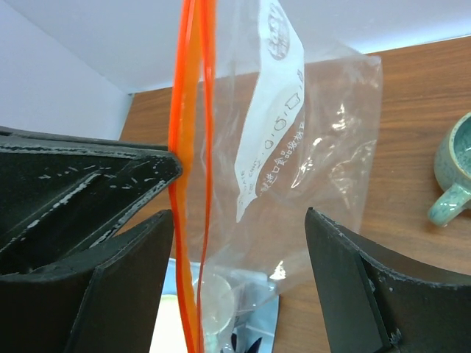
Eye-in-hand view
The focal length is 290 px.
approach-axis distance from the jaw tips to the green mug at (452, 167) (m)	0.111
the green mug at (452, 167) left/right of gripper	right
